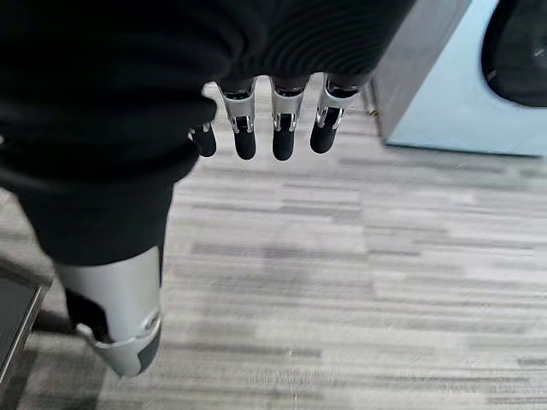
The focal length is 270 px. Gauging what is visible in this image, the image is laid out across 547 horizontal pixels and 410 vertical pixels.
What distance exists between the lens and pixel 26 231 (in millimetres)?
671

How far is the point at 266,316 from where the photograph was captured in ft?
1.939

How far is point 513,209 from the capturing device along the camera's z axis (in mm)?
756

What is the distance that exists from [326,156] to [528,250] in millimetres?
582

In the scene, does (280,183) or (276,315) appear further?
(280,183)

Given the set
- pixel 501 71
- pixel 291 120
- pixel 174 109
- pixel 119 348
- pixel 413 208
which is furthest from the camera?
pixel 413 208

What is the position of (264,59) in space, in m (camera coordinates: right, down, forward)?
(0.001, -0.043, 0.073)

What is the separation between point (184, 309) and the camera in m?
0.592

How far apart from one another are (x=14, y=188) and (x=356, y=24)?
0.279 ft

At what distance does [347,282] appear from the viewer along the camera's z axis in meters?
0.633

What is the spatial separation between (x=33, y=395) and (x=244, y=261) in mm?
481

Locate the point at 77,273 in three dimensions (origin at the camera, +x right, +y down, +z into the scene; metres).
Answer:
(-0.044, 0.014, 0.065)

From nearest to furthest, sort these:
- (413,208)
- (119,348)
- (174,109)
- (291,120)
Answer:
1. (174,109)
2. (119,348)
3. (291,120)
4. (413,208)

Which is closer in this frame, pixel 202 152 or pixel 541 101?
pixel 202 152

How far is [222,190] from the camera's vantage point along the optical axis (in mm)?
742

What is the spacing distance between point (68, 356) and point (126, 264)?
64.7 centimetres

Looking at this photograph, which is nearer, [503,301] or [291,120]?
[291,120]

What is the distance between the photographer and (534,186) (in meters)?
0.799

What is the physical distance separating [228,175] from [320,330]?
46.5 cm

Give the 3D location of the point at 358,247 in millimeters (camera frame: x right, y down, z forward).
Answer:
(247, 74, 677)

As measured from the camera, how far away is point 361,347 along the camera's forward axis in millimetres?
568

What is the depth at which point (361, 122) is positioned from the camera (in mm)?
880

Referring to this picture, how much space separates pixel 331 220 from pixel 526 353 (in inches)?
19.87
